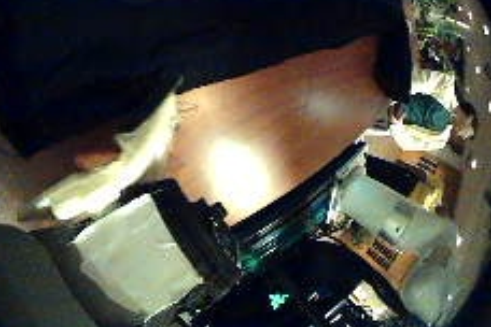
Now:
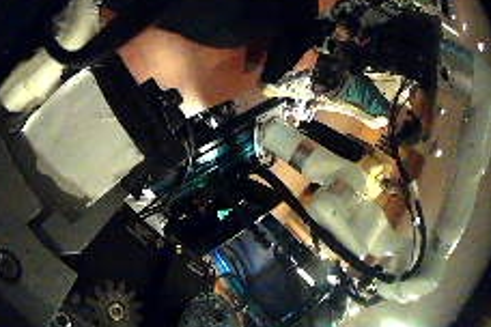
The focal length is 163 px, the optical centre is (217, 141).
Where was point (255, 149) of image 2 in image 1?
[328, 213]
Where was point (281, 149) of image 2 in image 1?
[367, 215]
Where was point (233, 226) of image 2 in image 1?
[295, 322]
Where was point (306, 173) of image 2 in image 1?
[400, 246]
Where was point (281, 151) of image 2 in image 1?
[366, 218]
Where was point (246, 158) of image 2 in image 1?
[311, 230]
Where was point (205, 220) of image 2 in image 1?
[252, 307]
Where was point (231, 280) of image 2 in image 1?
out of view
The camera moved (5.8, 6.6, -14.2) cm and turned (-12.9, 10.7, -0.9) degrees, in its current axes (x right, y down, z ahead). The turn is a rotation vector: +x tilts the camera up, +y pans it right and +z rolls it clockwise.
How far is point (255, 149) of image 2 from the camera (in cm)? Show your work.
Same point in image 1: (328, 213)
Lens distortion: too large to triangulate
Depth by eye: about 51.1 cm
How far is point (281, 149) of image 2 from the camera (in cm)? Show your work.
Same point in image 1: (367, 215)
Lens distortion: too large to triangulate
Depth by eye: about 43.0 cm
